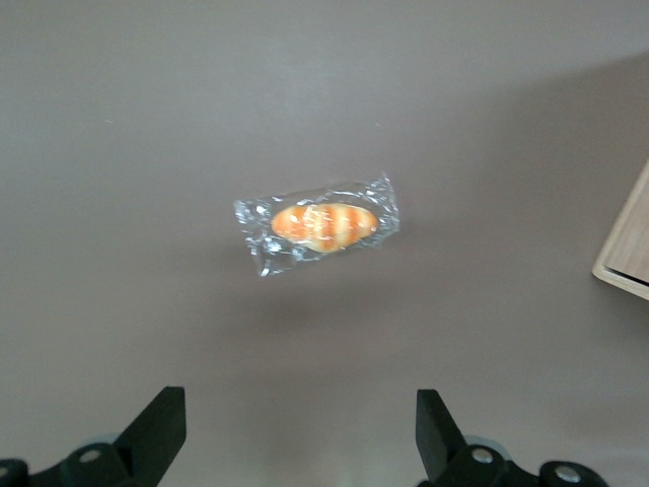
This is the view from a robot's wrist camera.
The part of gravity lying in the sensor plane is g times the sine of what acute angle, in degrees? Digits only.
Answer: 12
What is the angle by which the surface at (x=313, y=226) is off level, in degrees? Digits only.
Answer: 17
